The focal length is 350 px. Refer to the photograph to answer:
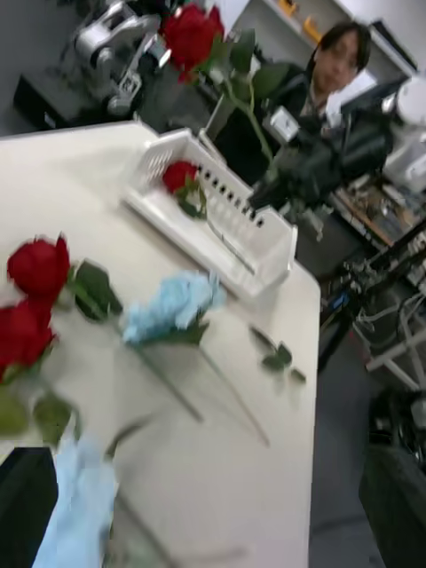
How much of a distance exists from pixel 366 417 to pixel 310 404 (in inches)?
80.03

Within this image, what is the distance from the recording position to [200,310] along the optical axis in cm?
45.7

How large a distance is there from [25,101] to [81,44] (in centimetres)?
50.4

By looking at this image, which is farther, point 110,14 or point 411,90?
point 110,14

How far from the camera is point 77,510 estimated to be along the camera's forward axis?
21.8cm

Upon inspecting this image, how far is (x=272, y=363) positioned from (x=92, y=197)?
44.7 cm

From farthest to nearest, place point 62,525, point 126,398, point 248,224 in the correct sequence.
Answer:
point 248,224 → point 126,398 → point 62,525

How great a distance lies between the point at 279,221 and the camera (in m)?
0.86

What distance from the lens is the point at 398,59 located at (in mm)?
4684

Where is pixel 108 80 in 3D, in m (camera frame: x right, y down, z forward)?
(-0.581, -1.161, 1.960)

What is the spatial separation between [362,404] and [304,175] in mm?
2404

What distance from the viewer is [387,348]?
3.19m

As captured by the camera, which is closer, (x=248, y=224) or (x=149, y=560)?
(x=149, y=560)

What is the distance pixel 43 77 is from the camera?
2.08 meters

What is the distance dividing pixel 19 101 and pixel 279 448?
2326 millimetres

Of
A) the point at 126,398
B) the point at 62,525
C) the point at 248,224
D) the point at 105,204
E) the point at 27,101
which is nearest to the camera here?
the point at 62,525

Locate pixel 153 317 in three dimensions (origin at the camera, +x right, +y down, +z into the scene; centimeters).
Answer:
(-7.2, 4.1, 43.6)

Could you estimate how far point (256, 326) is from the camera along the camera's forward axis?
0.71 m

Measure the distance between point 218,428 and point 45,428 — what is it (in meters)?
0.24

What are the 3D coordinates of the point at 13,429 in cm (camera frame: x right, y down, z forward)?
(-18.3, 13.5, 31.9)

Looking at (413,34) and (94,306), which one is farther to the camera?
(413,34)

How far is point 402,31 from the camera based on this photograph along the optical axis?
4574 mm

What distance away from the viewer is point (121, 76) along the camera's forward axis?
2.00 metres
